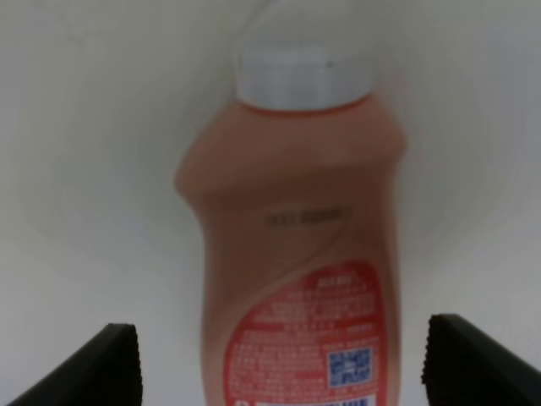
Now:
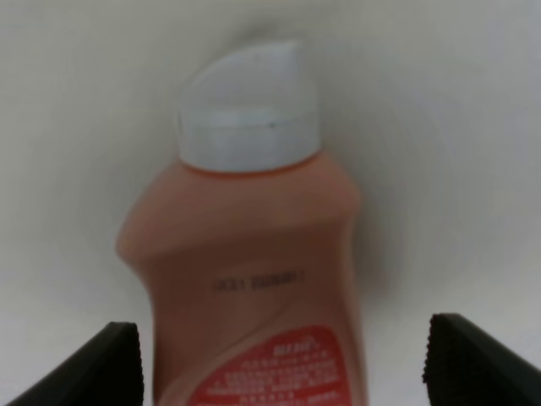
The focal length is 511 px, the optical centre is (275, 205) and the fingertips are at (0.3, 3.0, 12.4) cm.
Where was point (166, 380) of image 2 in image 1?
[217, 308]
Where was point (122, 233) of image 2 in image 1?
[181, 168]
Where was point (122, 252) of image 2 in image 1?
[180, 186]
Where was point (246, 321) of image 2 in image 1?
[294, 255]
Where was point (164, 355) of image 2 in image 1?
[215, 287]
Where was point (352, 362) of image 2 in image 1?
[388, 298]
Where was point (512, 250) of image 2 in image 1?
out of view
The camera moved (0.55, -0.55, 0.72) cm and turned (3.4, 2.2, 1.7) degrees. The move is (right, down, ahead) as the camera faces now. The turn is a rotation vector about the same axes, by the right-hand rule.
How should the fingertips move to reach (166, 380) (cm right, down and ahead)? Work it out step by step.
Match in image 1: (217, 308)
Lens distortion: small
Without the rotation = (217, 308) rotated by (-3.4, -2.2, -1.7) degrees = (200, 343)
Disparity in y = 343 - 380 = -37 px
Pixels from centre = 343 - 205 = 138 px
Depth = (focal length × move down - pixels from centre × move ahead) / disparity = (511 × (-0.55) - 138 × 0.72) / (-37) = (-281.05 - 99.36) / (-37) = -380.41 / (-37) = 10.3 cm
Right of the camera = (x - centre x) × depth / focal length = (166 - 275) × 10.3 / 511 = -2.2 cm
Down from the camera = (y - centre y) × depth / focal length = (380 - 205) × 10.3 / 511 = 3.5 cm
From the fingertips = (right, down, depth) - fingertips = (-2.2, 3.5, 10.3) - (0.3, 3.0, 12.4) = (-2.5, 0.5, -2.1) cm
If I closed now, would that point be between the fingertips? maybe
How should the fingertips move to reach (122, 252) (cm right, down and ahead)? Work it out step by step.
Match in image 1: (180, 186)
Lens distortion: small
Without the rotation = (180, 186) rotated by (-3.4, -2.2, -1.7) degrees = (159, 219)
Disparity in x = 159 - 122 = 37 px
Pixels from centre = 159 - 275 = -116 px
Depth = (focal length × move right - pixels from centre × move ahead) / disparity = (511 × 0.55 - (-116) × 0.72) / 37 = (281.05 - (-83.52)) / 37 = 364.57 / 37 = 9.9 cm
Right of the camera = (x - centre x) × depth / focal length = (122 - 275) × 9.9 / 511 = -3.0 cm
Down from the camera = (y - centre y) × depth / focal length = (252 - 205) × 9.9 / 511 = 0.9 cm
From the fingertips = (right, down, depth) - fingertips = (-3.0, 0.9, 9.9) - (0.3, 3.0, 12.4) = (-3.3, -2.1, -2.5) cm
If I closed now, would that point be between the fingertips? no
